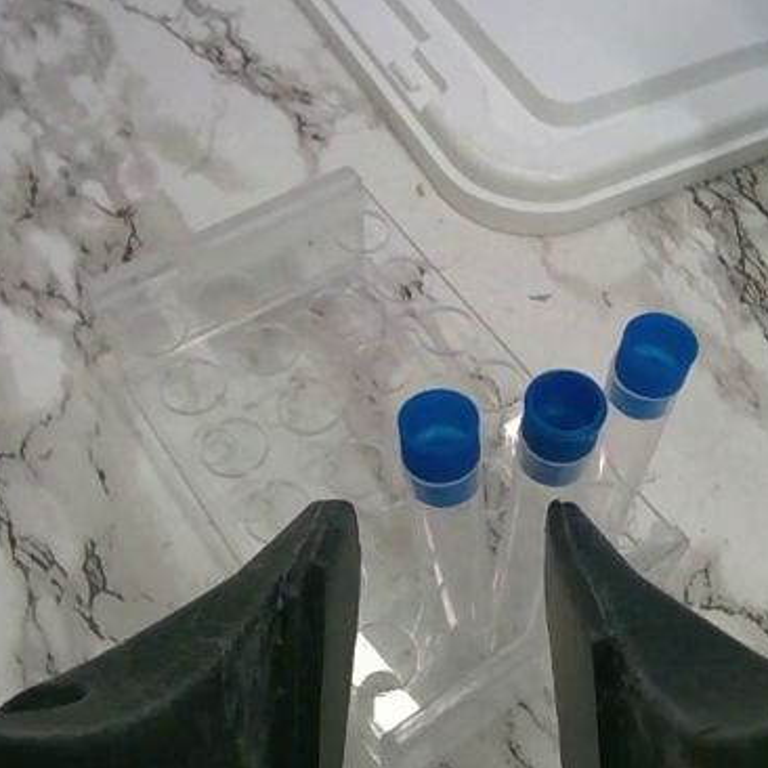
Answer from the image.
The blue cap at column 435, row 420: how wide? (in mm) Probably around 12 mm.
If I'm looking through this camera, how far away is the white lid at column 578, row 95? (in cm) The white lid at column 578, row 95 sits about 29.4 cm away.
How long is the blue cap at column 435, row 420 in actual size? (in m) Approximately 0.019 m.
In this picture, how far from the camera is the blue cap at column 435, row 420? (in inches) 5.4 in, roughly.
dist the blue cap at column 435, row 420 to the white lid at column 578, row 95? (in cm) About 19.2 cm, straight-line.
